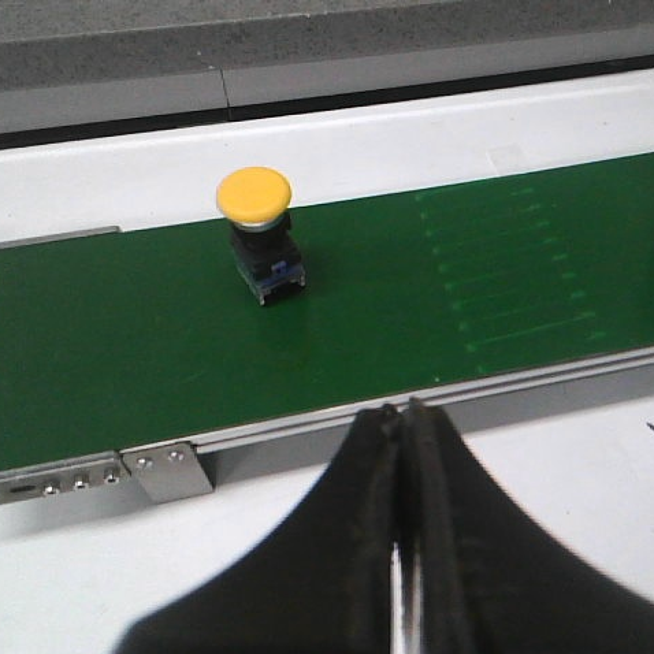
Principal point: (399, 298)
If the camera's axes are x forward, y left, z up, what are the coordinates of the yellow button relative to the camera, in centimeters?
(33.6, 7.3, 5.1)
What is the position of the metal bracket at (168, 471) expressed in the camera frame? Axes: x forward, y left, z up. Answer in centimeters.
(35.6, 12.2, -9.2)
